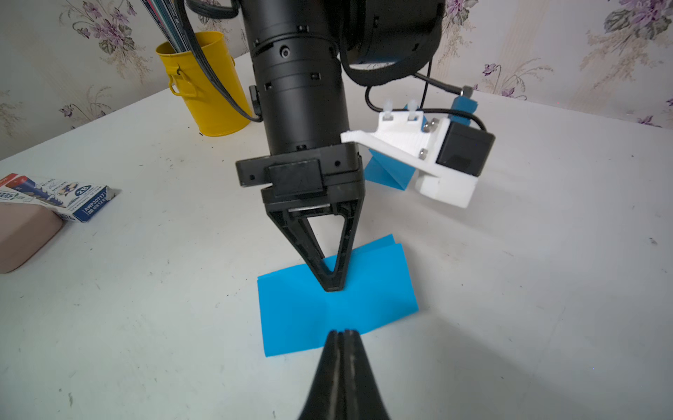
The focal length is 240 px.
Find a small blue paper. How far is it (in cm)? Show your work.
Position in the image: (302, 311)
Edge pixels: (261, 321), (409, 274)
Apparent span = √((409 − 261)² + (321 − 274)²) = 155 px
Physical span ≈ 11.9 cm
Depth = focal length × physical span / apparent span = 240 × 11.9 / 155 = 18.4 cm
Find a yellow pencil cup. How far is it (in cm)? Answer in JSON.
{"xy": [218, 120], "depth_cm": 37.0}
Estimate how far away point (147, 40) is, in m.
0.528
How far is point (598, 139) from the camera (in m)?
0.306
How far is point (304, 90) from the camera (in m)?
0.137
